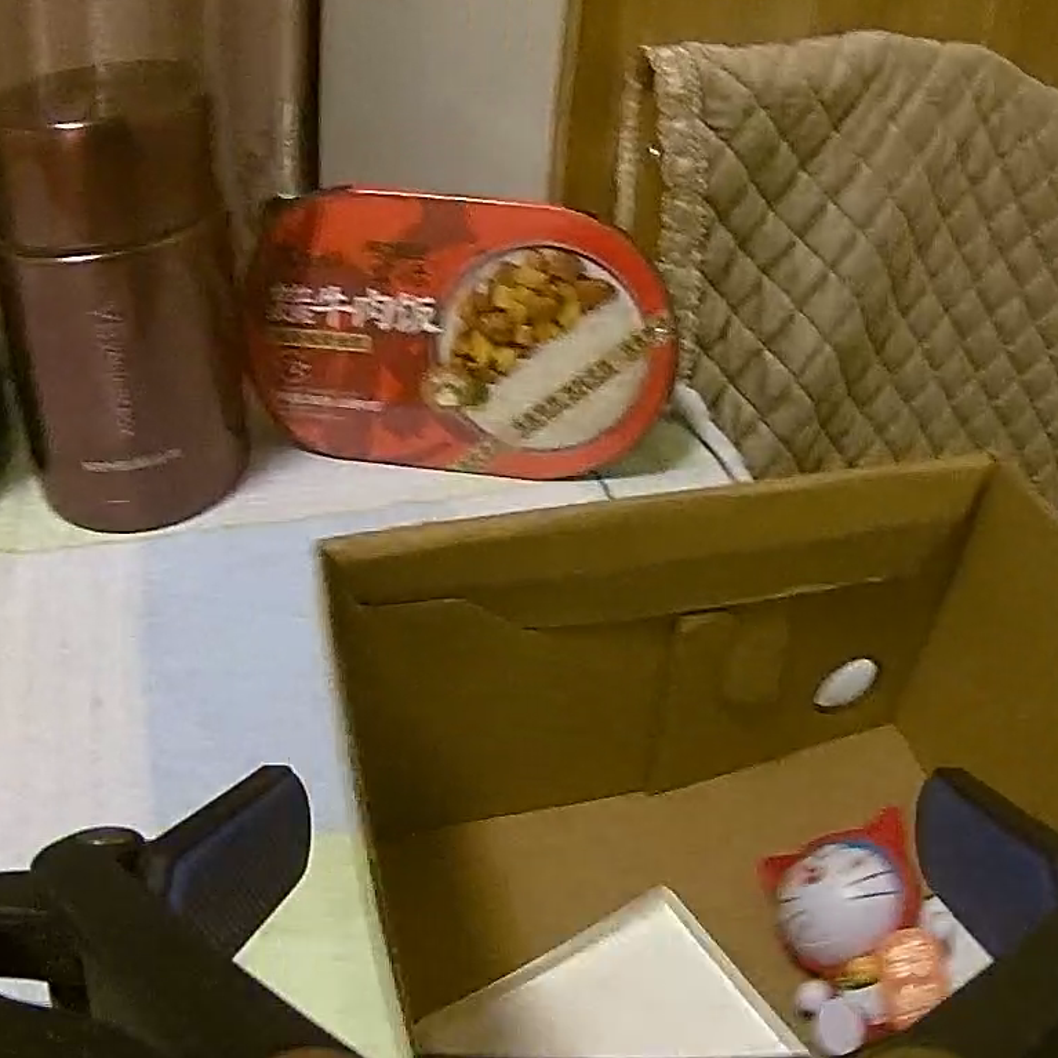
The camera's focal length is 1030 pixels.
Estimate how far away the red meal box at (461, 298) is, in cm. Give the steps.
Actual size ≈ 12.9 cm
Opposite edges: (448, 468), (470, 198)
Size in pixels = √((470 − 448)² + (468 − 198)²) = 271 px
Depth = focal length × actual size / size in pixels = 1030 × 12.9 / 271 = 49.0 cm
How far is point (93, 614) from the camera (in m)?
0.39
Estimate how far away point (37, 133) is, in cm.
33.5
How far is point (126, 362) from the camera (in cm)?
39.5
